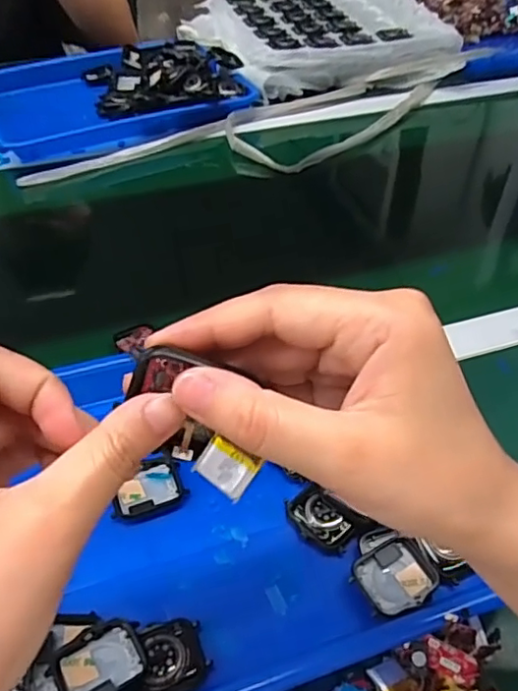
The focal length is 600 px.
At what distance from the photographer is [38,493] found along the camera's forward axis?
0.526 ft

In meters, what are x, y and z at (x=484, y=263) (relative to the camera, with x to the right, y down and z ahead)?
(0.408, -0.146, 1.074)

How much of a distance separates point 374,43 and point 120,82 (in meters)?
0.341

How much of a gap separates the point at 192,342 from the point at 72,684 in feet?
0.675

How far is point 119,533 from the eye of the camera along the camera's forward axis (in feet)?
1.156

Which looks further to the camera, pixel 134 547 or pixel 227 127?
pixel 227 127

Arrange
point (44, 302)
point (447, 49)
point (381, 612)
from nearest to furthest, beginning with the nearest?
1. point (381, 612)
2. point (447, 49)
3. point (44, 302)

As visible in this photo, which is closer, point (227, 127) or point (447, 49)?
point (227, 127)

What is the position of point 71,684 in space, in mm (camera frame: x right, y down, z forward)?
(-92, 166, 286)

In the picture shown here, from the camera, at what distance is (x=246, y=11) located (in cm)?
91.4

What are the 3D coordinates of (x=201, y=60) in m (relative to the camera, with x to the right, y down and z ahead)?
(-0.075, -0.373, 0.815)

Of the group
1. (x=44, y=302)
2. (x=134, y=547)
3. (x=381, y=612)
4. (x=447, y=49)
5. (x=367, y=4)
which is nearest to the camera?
(x=381, y=612)

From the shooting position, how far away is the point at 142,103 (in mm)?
743

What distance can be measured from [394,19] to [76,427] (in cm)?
89.4

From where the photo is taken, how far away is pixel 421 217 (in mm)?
1822

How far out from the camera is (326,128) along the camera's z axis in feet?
2.768

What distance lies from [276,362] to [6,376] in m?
0.083

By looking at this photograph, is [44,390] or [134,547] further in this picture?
[134,547]

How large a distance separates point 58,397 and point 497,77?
0.916 meters

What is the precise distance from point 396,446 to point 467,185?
1753 mm

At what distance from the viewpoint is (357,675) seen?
30.5 cm

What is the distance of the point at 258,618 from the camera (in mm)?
324

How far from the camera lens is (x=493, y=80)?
0.890 meters
